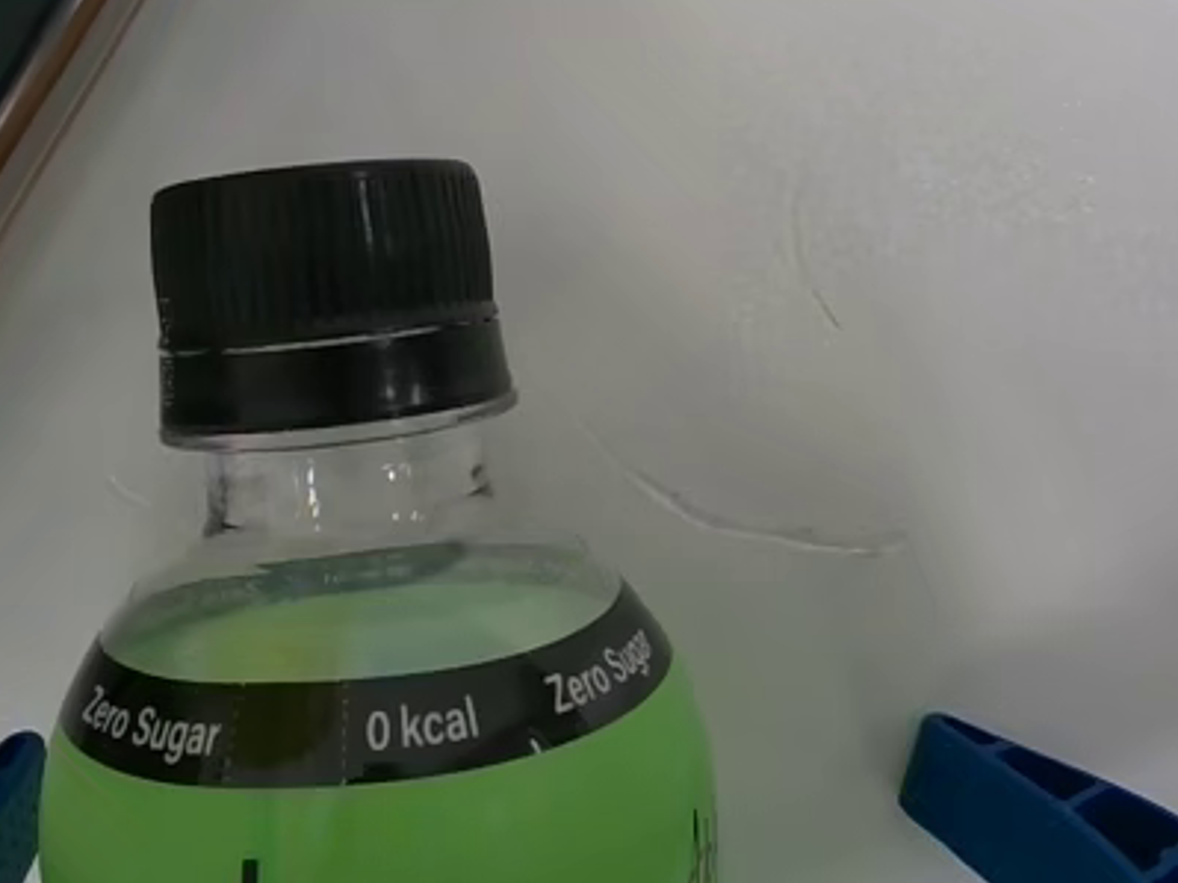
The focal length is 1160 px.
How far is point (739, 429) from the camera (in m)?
0.134
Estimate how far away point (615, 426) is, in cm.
13.6
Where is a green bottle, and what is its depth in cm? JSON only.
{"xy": [405, 857], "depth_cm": 8.2}
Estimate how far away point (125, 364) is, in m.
0.145
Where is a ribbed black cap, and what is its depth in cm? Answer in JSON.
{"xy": [326, 264], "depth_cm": 9.3}
